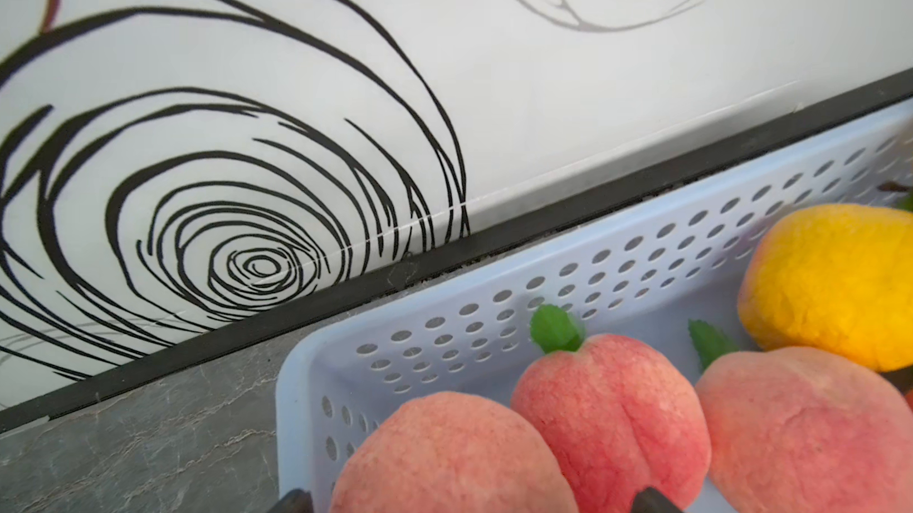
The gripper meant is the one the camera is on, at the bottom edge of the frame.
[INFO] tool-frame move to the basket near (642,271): 8 centimetres right, then 2 centimetres up, then 10 centimetres forward
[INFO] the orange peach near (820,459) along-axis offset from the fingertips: 2 centimetres
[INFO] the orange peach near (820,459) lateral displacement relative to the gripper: 11 centimetres right
